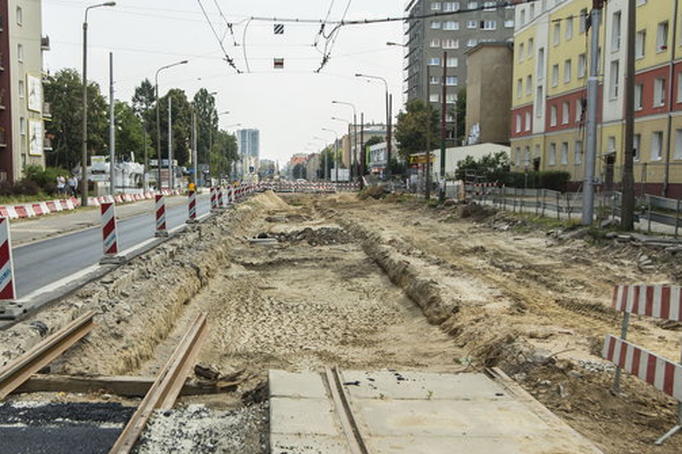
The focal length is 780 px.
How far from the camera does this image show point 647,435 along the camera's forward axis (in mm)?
6293

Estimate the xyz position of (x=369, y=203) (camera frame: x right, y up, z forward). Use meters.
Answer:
(1.93, 1.60, 55.95)

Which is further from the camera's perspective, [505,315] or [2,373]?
[505,315]

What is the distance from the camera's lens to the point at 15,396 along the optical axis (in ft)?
21.0

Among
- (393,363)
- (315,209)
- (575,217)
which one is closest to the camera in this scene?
(393,363)

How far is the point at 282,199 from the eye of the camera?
69469 millimetres

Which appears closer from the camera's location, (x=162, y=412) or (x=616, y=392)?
(x=162, y=412)

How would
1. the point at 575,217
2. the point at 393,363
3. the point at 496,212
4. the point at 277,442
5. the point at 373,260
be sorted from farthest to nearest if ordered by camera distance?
the point at 496,212 → the point at 575,217 → the point at 373,260 → the point at 393,363 → the point at 277,442

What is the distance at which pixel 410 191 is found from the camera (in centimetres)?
6199

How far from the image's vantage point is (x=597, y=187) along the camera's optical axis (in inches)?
1313

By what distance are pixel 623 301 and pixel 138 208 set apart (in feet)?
134

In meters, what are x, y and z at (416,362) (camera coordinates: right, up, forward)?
(0.89, -1.61, 9.41)

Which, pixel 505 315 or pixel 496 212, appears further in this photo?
pixel 496 212

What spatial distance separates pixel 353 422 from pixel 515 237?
2229cm

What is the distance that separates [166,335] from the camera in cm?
1105

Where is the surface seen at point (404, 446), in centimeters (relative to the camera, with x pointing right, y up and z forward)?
(43, -151, 540)

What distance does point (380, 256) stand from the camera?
20.1 meters

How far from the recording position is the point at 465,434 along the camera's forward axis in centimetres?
574

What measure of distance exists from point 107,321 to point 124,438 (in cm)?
486

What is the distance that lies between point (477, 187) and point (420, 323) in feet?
103

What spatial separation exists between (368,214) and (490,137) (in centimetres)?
3734

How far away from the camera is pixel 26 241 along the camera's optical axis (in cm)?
2137

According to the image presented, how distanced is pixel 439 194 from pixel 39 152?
1349 inches
